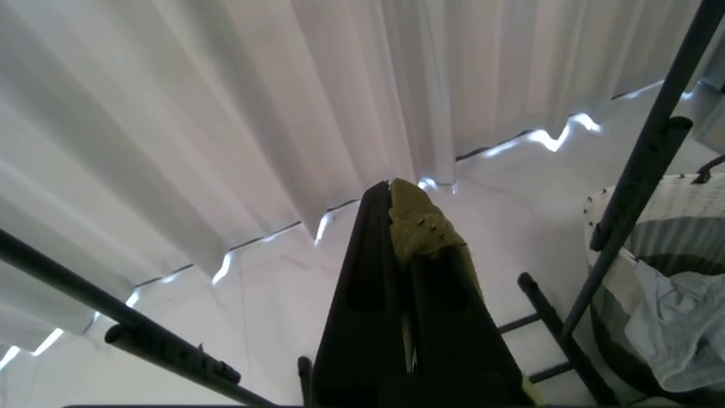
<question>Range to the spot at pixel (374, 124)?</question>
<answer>~1.218 m</answer>
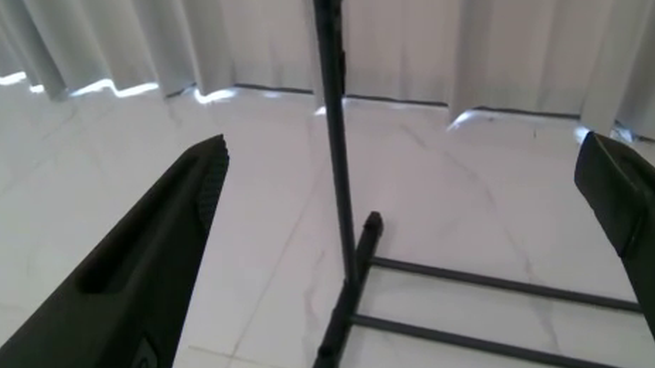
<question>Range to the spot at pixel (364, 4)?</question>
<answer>~1.266 m</answer>
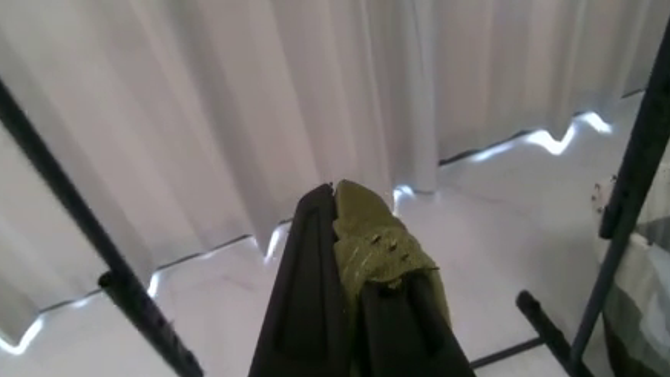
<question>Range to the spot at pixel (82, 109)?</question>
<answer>~1.136 m</answer>
